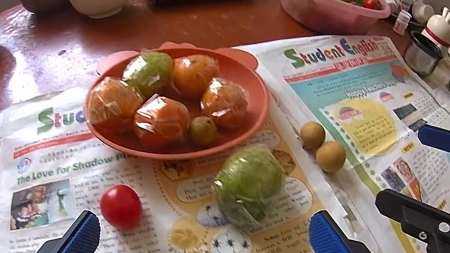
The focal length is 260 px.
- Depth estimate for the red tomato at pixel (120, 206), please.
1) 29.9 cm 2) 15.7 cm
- 2
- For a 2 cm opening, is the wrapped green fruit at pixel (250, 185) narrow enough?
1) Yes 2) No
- 2
